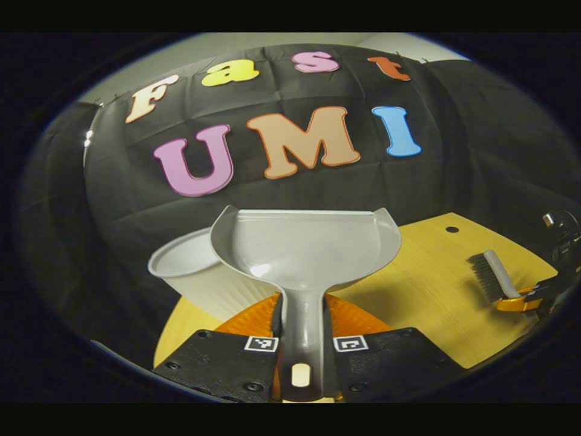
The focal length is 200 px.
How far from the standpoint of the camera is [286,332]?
95mm

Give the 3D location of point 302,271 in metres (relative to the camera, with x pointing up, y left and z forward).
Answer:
(-0.056, -0.010, 0.168)

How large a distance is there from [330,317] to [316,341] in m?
0.021

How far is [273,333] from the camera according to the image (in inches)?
3.27

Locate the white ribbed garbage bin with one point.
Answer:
(189, 272)

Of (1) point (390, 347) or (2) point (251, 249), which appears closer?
(1) point (390, 347)

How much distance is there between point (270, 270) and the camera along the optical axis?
6.74 inches

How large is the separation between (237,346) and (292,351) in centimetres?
4.4

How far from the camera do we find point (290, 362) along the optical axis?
0.077 meters

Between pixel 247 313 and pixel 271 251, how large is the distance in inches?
3.48

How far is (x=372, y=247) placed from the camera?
0.582 ft

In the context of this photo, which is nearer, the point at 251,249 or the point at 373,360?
the point at 373,360

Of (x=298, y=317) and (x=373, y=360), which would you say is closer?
(x=373, y=360)

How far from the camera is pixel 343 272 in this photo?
0.536 ft

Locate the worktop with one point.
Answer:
(431, 284)

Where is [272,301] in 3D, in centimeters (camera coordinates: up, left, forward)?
(-6.5, 1.3, 11.8)

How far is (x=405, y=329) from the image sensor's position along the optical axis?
62 millimetres

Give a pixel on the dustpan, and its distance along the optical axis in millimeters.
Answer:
(304, 245), 187 millimeters

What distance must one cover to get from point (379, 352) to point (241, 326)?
7.3 cm

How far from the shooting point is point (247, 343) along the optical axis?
6.3 cm
